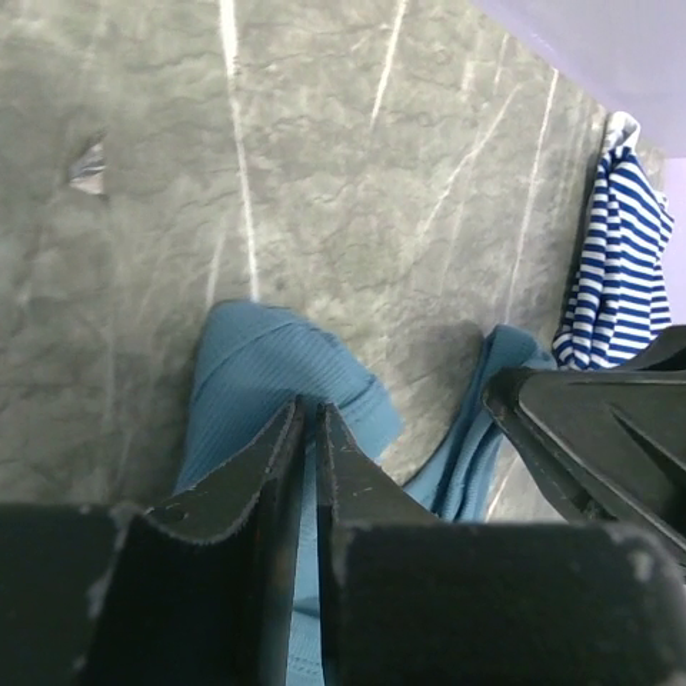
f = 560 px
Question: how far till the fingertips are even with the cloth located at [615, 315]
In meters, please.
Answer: 0.17 meters.

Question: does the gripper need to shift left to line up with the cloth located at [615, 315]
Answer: No.

